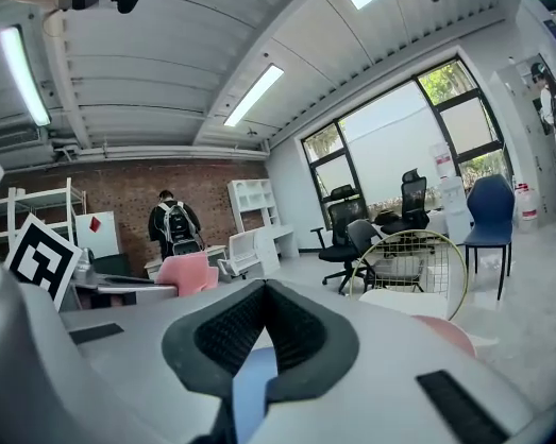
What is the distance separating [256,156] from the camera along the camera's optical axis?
353.7cm

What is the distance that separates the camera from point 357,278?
6.000ft

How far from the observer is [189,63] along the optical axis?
1.125 metres

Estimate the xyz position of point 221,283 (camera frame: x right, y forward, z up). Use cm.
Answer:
(-89.9, 248.1, -101.1)

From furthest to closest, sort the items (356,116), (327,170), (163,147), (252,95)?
(327,170), (356,116), (163,147), (252,95)

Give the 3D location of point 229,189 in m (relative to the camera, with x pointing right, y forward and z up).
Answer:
(-1.011, 3.172, 0.662)

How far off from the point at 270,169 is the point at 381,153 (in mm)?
2501

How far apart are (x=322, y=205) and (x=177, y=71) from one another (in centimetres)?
338.8

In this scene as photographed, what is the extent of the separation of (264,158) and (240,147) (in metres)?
0.663

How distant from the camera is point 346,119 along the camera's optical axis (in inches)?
103.02

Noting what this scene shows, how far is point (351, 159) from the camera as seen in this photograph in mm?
2747

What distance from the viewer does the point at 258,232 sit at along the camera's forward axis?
282.9 centimetres

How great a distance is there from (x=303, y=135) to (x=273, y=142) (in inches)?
29.18

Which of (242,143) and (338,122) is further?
(242,143)

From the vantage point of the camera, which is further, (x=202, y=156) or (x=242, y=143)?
(x=242, y=143)

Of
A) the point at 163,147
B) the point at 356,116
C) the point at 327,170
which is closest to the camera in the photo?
the point at 163,147

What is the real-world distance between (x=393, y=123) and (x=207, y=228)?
378.2 cm

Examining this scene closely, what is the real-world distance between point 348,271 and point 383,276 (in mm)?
806

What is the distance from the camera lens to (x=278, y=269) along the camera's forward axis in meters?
2.980

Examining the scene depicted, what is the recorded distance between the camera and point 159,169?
2.334 metres

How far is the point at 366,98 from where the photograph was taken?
2.130 m

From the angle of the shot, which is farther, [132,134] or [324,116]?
[324,116]

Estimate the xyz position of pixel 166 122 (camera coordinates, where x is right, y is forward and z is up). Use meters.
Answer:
(-1.801, 1.940, 1.566)
